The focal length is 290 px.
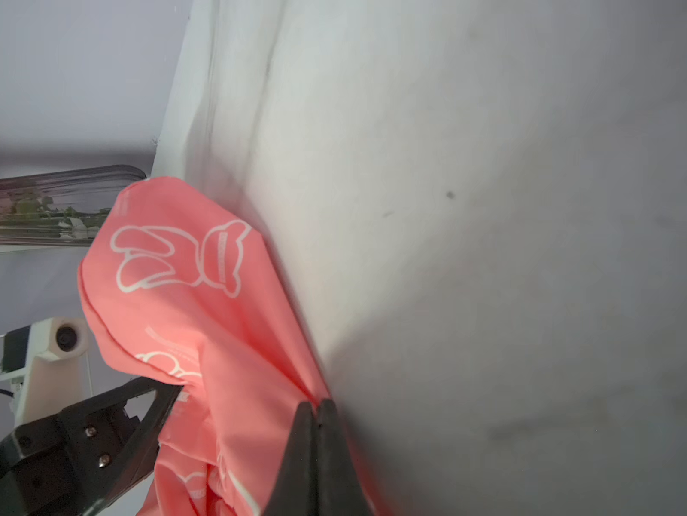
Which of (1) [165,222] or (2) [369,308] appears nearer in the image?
(2) [369,308]

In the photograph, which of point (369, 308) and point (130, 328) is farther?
point (130, 328)

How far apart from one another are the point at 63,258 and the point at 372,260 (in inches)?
30.58

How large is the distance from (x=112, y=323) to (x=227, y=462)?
7.7 centimetres

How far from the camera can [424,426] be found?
0.072 metres

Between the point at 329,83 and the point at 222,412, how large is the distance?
0.344 feet

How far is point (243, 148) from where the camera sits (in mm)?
126

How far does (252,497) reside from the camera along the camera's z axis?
9.0 cm

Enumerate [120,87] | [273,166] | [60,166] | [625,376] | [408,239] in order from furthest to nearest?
1. [60,166]
2. [120,87]
3. [273,166]
4. [408,239]
5. [625,376]

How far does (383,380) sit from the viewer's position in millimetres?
80

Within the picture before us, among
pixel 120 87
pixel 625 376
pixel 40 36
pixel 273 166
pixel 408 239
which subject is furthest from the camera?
pixel 120 87

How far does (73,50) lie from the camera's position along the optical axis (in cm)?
19.4

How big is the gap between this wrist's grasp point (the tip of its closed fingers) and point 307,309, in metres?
0.034

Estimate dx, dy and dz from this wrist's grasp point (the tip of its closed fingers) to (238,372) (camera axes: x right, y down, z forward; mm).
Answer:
(-30, -10, 8)

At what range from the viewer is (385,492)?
0.278ft

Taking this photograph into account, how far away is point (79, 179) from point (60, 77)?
133 mm

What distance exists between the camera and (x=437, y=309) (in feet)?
0.211

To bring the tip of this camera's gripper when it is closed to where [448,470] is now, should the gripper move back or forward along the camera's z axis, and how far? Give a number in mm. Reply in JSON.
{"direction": "back", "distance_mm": 27}

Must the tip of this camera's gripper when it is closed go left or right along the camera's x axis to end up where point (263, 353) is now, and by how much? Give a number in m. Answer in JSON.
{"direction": "left", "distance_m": 0.023}

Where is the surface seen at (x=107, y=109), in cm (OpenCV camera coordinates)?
(-22.8, -13.4, 25.5)

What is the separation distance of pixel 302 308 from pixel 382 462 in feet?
0.164

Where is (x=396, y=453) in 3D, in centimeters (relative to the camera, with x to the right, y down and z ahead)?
(1.4, 4.9, 8.0)

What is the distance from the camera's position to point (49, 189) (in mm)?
288

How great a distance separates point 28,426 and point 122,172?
264mm

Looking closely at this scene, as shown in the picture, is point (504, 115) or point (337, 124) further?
point (337, 124)

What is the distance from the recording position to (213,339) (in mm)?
108

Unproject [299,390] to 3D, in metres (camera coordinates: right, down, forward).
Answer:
(-0.016, 0.044, 0.103)
